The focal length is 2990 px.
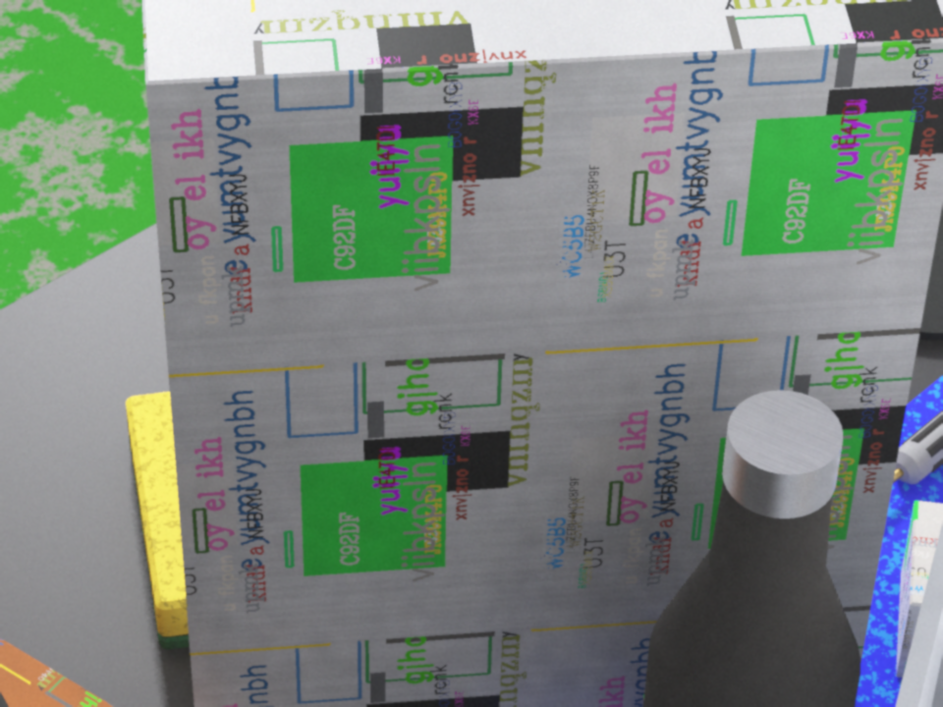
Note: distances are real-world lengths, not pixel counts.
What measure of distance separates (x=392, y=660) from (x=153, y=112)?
0.237 m

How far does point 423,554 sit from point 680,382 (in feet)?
0.327

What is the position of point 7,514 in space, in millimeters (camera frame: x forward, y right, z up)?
(1062, -165, -57)

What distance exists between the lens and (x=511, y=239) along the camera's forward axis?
0.805 meters

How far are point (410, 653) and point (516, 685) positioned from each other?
0.129 feet

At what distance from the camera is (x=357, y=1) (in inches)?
30.61

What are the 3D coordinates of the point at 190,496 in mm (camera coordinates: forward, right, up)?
(865, -82, -41)

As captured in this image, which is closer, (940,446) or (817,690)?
(817,690)

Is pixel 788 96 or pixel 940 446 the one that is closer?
pixel 788 96

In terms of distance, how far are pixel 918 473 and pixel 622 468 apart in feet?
0.733

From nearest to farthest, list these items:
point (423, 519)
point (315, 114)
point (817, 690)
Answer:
1. point (315, 114)
2. point (817, 690)
3. point (423, 519)

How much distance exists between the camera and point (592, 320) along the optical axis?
831 mm

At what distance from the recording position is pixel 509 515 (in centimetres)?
88.6

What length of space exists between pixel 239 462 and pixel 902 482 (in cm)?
31.3

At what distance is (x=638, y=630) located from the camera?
931 millimetres

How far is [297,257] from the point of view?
2.631 ft

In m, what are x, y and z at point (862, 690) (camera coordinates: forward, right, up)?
(1.010, 0.132, -0.114)

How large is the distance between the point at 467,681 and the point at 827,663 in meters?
0.158

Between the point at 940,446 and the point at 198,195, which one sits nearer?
the point at 198,195

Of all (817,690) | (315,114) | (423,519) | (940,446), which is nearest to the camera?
(315,114)

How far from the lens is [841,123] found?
78.8 cm

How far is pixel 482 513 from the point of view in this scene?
88.4cm

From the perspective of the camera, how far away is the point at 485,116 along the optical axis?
2.536 ft
